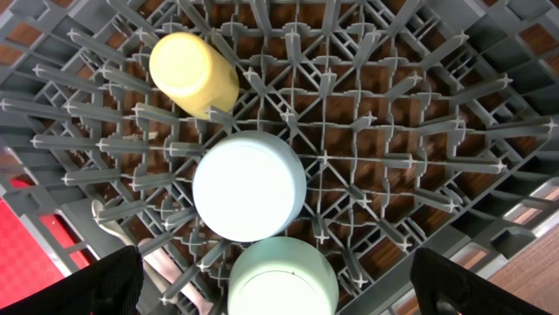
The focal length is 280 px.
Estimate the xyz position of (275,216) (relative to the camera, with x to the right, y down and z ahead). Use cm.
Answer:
(-0.1, 5.5, 26.3)

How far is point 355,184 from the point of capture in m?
0.341

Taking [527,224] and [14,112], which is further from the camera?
[14,112]

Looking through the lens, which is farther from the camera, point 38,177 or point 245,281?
point 38,177

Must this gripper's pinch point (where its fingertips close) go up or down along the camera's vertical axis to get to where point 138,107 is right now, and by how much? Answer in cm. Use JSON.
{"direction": "up", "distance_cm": 8.4}

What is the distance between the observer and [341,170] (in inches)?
13.34

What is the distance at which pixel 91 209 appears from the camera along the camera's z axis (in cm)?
35.2

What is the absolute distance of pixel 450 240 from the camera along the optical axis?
301mm

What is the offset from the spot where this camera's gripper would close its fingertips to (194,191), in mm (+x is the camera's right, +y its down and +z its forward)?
(-79, -2, 176)

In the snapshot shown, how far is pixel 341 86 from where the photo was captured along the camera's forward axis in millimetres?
339

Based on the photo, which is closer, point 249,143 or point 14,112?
point 249,143

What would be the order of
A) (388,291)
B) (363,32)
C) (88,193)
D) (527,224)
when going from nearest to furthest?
(527,224) → (388,291) → (363,32) → (88,193)

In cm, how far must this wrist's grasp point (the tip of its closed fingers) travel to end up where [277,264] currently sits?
18.2

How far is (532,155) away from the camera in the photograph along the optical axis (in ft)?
1.039

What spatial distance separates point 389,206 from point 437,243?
2.48 inches

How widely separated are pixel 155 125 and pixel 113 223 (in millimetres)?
132

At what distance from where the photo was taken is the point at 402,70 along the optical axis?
0.332 meters

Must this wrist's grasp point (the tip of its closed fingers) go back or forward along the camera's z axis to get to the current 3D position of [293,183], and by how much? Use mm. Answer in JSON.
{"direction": "forward", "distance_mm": 169}

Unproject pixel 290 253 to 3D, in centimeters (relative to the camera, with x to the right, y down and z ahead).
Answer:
(1.3, 9.5, 27.8)

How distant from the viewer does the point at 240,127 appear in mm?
350

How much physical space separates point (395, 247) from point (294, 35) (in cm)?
26.7

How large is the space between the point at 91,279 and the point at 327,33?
13.04 inches

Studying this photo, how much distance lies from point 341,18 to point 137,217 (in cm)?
35.4

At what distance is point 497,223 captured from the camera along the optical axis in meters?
0.277

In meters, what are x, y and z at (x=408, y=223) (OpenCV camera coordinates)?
(0.156, 0.079, 0.334)

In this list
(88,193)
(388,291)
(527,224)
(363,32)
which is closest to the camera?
(527,224)

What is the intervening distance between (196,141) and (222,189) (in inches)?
4.83
